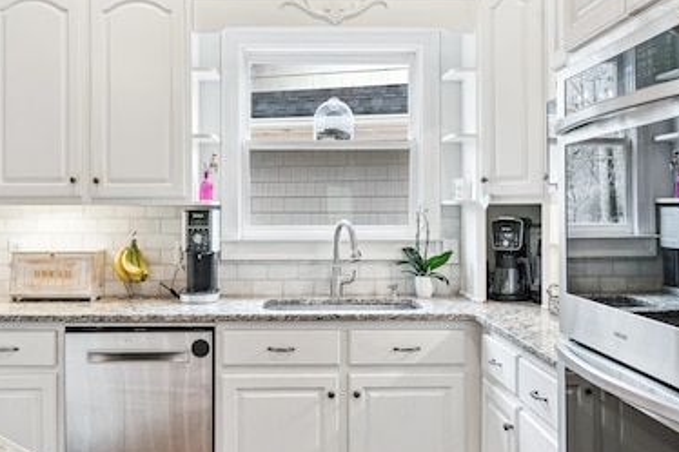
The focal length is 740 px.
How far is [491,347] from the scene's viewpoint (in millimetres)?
2765

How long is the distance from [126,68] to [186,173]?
1.67ft

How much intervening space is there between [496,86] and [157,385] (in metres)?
1.83

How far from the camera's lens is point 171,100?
10.3 feet

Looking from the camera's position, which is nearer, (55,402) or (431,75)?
(55,402)

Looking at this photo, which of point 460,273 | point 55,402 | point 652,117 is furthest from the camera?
point 460,273

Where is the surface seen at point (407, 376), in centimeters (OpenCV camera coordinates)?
(26, 59, 290)

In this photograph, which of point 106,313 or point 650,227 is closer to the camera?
point 650,227

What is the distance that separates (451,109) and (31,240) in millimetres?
2047

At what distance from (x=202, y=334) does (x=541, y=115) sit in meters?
1.63

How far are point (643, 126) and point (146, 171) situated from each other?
7.16ft

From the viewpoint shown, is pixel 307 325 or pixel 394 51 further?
pixel 394 51

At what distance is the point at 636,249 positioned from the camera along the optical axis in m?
1.50

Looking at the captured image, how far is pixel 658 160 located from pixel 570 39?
63cm

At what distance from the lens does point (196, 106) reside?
3.37 m

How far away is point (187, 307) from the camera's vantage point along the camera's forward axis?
3025 mm

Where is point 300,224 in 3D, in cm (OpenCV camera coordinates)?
(-19, -1, 357)

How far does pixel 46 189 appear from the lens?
3132 millimetres

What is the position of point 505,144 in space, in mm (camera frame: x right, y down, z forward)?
(683, -335, 3107)

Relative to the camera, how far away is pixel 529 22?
3110 millimetres

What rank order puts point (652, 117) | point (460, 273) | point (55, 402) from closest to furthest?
point (652, 117) < point (55, 402) < point (460, 273)

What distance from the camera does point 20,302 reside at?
3.20m

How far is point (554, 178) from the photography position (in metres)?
2.93
